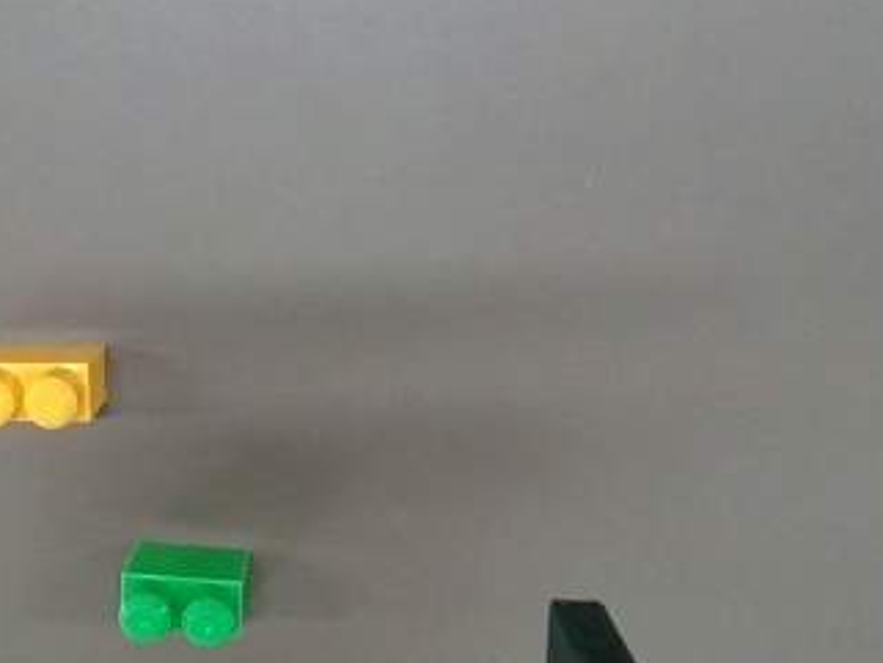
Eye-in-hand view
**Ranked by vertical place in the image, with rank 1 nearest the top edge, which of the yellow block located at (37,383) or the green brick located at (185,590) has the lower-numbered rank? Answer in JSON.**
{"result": "the yellow block"}

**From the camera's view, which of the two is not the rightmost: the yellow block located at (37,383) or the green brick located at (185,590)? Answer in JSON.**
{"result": "the yellow block"}

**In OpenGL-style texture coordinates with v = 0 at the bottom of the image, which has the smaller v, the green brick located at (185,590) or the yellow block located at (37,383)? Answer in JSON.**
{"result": "the green brick"}

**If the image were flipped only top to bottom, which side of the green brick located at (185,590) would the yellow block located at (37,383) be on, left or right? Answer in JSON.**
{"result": "left"}

